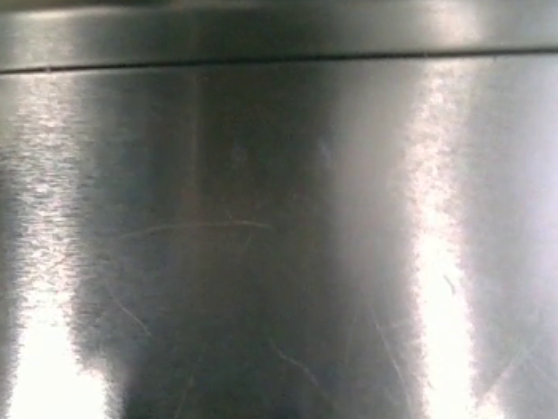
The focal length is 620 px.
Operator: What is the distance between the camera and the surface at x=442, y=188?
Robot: 93 mm
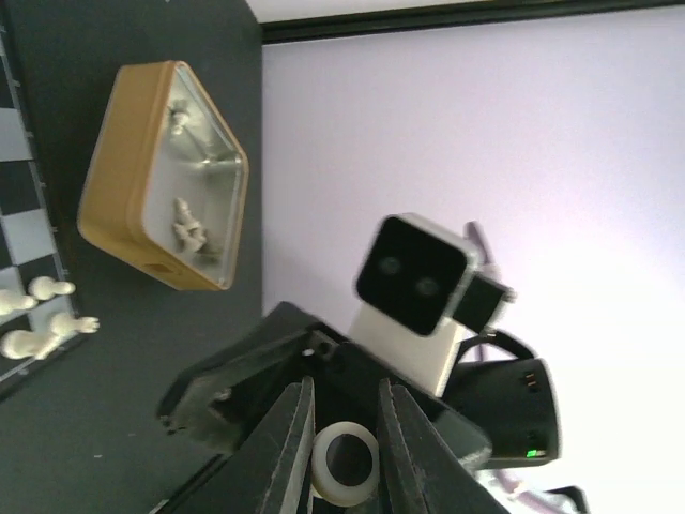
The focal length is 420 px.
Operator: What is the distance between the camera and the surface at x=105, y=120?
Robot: 365 mm
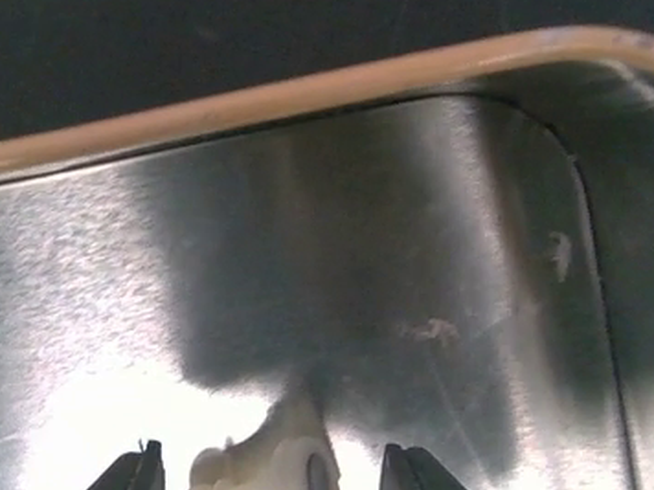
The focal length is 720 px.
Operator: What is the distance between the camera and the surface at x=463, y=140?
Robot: 107 mm
